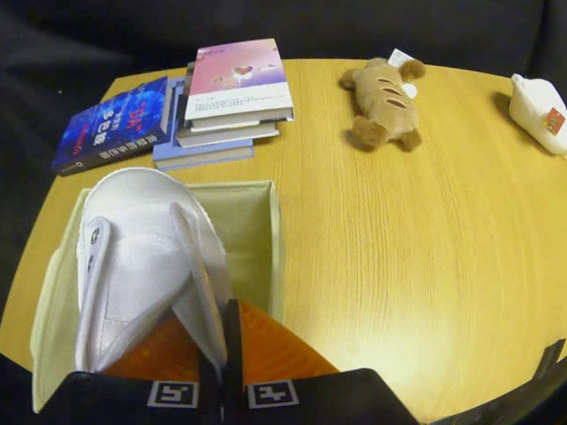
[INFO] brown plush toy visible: YES
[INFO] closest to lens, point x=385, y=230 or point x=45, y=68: point x=385, y=230
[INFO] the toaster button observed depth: not in frame
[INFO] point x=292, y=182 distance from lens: 44 cm
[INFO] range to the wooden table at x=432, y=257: 37 cm
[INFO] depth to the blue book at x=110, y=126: 45 cm
